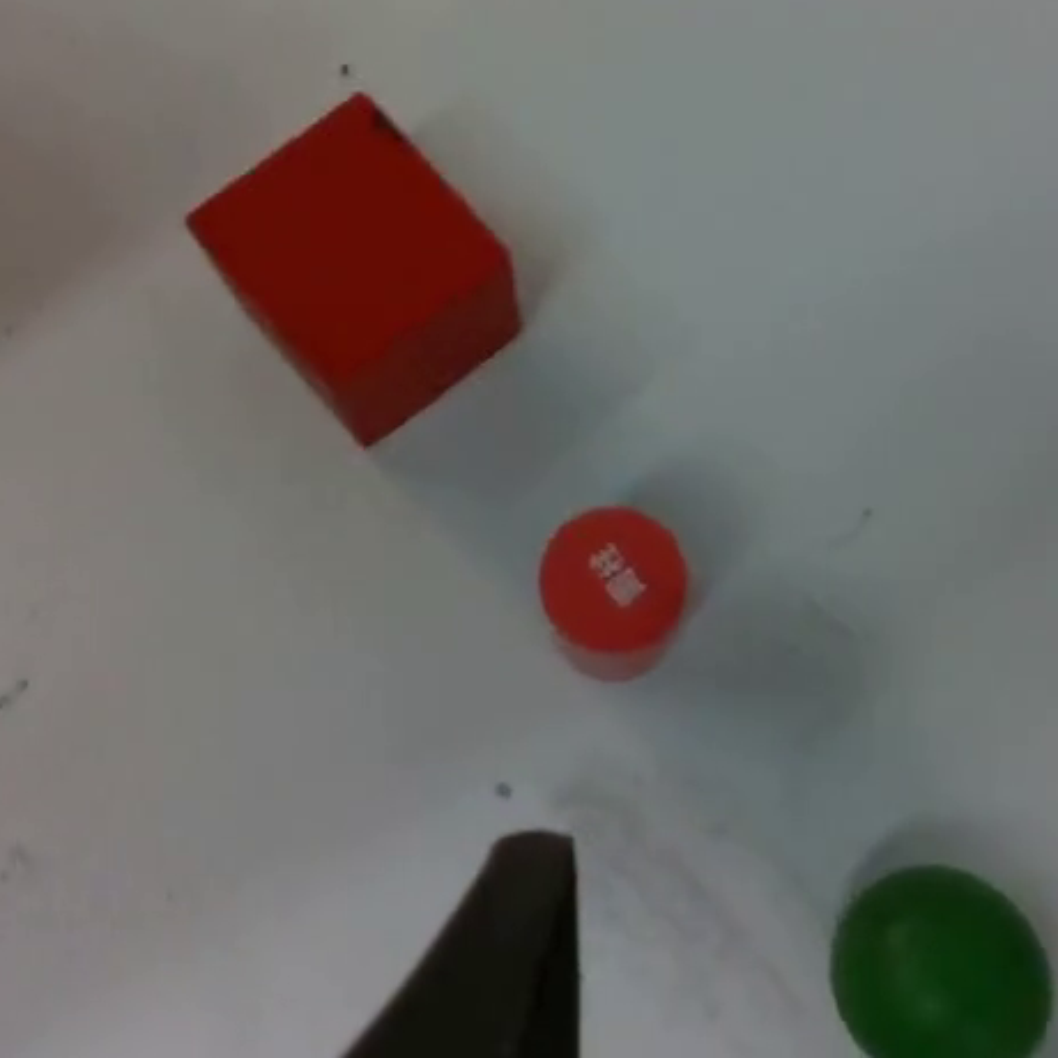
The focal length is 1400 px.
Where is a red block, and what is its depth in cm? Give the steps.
Pixel: (348, 247)
Edges: (277, 152), (456, 380)
Size in pixels = √((456 - 277)² + (380 - 152)²) = 290 px
Actual size ≈ 6.3 cm
Depth = focal length × actual size / size in pixels = 1400 × 6.3 / 290 = 30.4 cm
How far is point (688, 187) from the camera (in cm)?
35.1
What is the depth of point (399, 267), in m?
0.289
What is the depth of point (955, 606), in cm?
33.1
